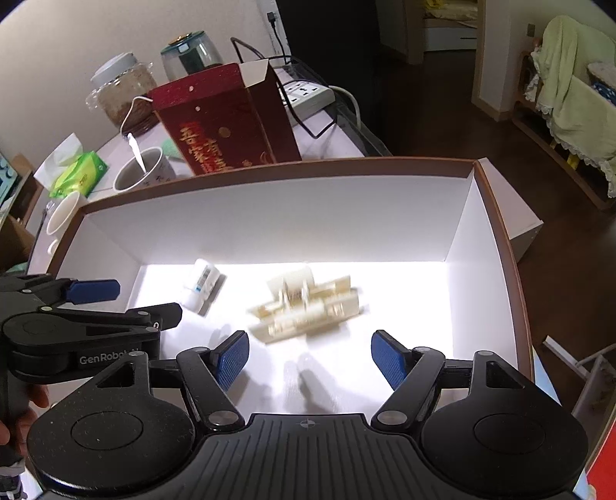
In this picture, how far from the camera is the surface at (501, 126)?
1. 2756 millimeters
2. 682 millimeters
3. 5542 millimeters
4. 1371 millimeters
4

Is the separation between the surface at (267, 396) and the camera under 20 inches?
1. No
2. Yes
2

